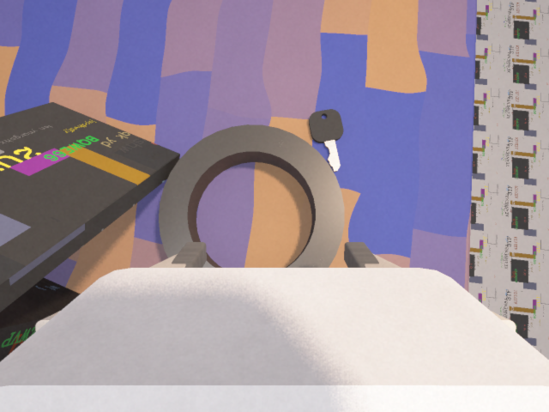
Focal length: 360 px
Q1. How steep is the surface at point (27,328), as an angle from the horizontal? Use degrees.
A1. ~90°

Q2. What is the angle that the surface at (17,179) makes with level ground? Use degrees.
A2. ~50°

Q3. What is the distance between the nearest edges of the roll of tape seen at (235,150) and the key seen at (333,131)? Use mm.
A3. ~6 millimetres

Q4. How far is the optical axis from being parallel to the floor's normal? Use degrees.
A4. ~9°

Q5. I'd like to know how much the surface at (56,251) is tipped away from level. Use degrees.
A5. ~90°

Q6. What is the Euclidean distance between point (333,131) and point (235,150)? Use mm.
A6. ~69 millimetres

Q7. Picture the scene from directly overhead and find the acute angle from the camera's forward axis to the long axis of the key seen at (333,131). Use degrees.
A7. ~7°

